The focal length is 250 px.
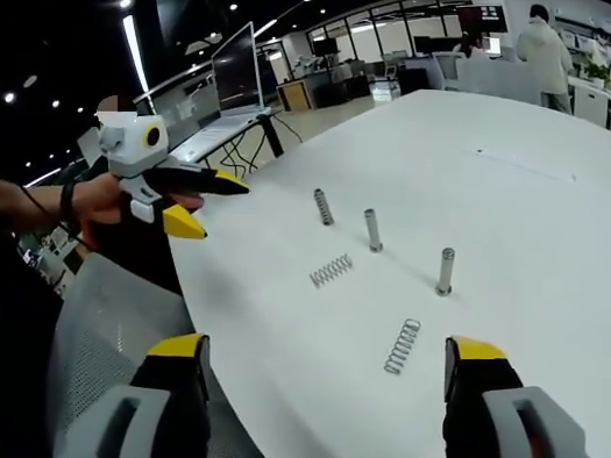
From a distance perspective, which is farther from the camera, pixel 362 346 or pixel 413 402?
pixel 362 346

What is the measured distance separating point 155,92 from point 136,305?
638.8 cm

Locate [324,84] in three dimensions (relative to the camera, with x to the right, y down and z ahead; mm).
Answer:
(343, -3048, 4532)

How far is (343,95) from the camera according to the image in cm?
453.5

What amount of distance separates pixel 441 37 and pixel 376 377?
5.962 meters

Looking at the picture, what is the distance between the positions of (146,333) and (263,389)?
0.183m

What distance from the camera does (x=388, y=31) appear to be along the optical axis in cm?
423.1

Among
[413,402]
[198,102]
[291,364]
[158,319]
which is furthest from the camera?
[198,102]

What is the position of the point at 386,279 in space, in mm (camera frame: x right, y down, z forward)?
(91, 57, 261)

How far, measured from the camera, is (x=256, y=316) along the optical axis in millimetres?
281

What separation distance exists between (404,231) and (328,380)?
209 millimetres

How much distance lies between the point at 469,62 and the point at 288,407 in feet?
4.690

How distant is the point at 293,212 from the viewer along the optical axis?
1.425 feet

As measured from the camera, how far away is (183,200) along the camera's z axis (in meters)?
0.296

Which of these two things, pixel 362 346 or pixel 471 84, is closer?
pixel 362 346

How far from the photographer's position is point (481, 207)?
28.8cm

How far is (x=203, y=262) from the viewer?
0.412 meters

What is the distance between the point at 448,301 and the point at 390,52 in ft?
20.411

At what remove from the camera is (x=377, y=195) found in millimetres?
389

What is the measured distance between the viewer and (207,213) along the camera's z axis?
1.862 ft

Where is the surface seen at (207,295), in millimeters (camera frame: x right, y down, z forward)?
(-147, 99, 339)

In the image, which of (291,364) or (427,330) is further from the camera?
(291,364)

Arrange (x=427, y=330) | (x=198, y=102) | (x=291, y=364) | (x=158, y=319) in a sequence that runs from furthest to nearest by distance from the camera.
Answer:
1. (x=198, y=102)
2. (x=158, y=319)
3. (x=291, y=364)
4. (x=427, y=330)
